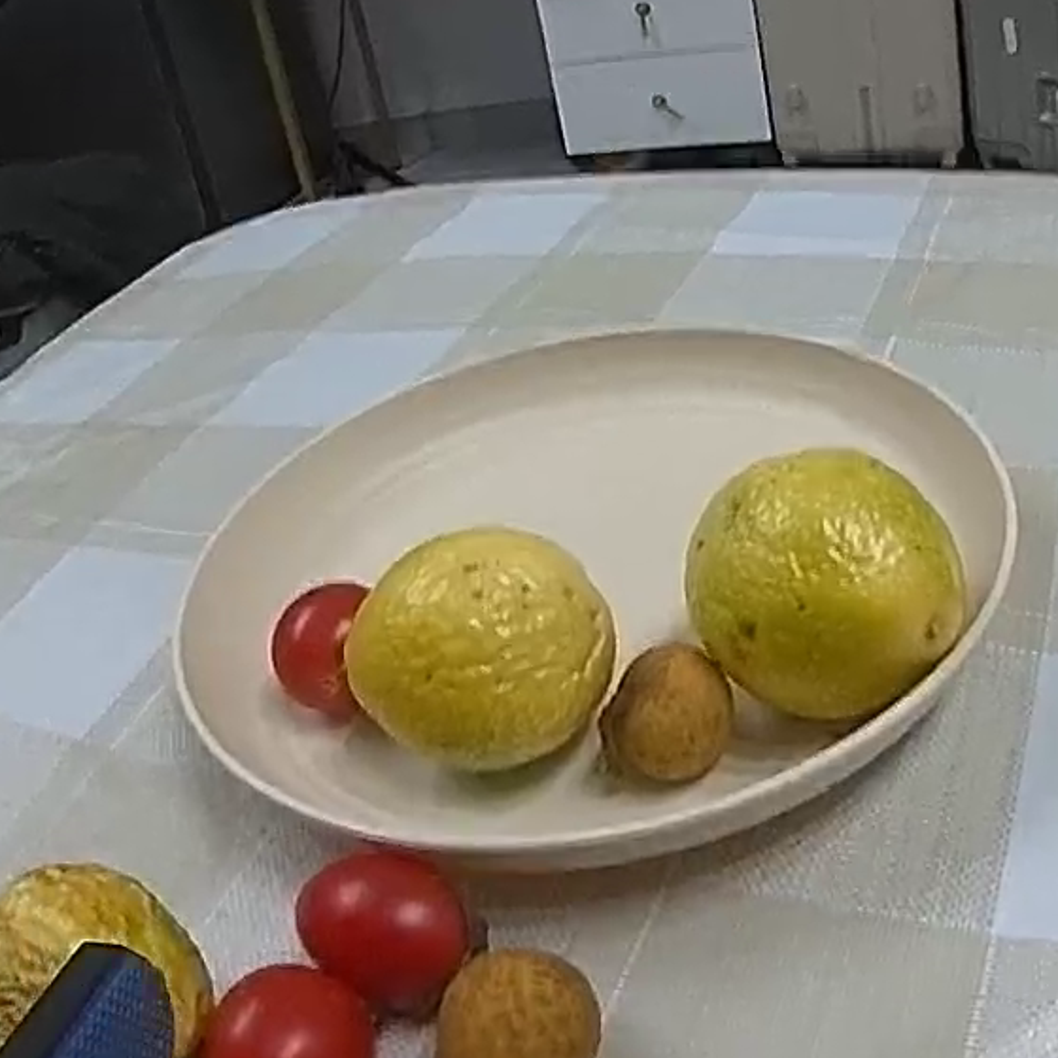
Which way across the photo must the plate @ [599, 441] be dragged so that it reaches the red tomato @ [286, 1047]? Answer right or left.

Left

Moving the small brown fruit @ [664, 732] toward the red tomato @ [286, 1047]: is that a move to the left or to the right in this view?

Left

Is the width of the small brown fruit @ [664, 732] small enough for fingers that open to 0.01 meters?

No

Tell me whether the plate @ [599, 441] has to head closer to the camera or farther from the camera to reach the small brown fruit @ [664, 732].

Closer

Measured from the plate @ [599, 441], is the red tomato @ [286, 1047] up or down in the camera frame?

Down

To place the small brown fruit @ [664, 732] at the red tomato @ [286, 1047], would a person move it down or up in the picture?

Down

